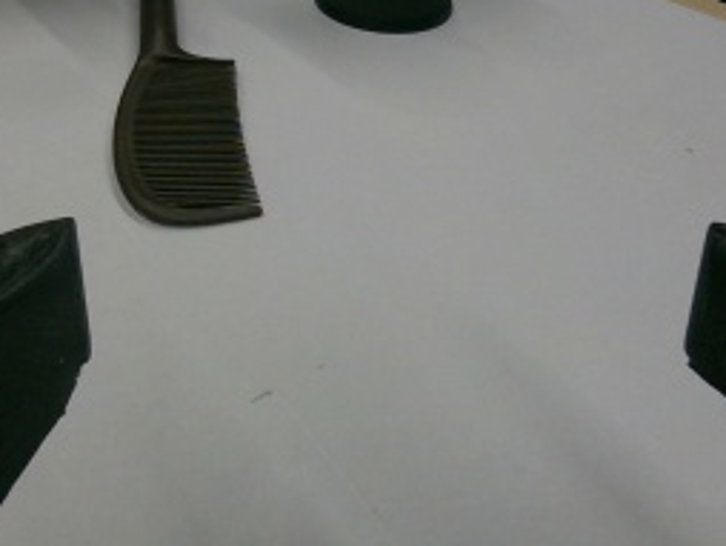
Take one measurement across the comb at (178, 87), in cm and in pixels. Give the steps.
True span ~ 5.2 cm
Endpoints: (121, 98), (237, 77)
Span in pixels = sqrt((237 - 121)**2 + (98 - 77)**2) = 118 px
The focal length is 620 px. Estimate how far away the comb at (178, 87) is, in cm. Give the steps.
Depth = focal length * true span / span in pixels = 620 * 5.2 / 118 = 27.3 cm
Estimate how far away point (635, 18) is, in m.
0.384
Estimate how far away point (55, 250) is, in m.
0.077
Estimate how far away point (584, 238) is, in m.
0.229
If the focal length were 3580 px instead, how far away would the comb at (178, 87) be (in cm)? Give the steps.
Depth = focal length * true span / span in pixels = 3580 * 5.2 / 118 = 157.8 cm
